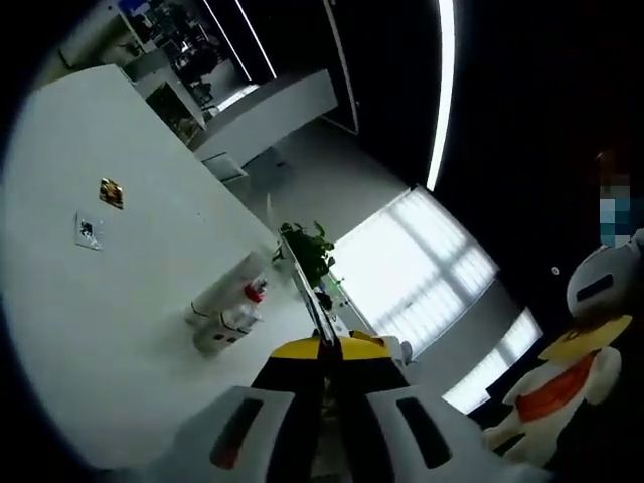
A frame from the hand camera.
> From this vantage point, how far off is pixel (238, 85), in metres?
It's roughly 4.566 m from the lens.
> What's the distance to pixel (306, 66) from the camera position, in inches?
Around 99.3 in.
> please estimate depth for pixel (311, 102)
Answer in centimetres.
Looks like 272.0 cm.
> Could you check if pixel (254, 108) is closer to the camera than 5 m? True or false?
True
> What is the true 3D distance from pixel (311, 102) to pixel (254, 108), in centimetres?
Somewhere around 90.1 cm.
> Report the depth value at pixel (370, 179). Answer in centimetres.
Somewhere near 308.3 cm.
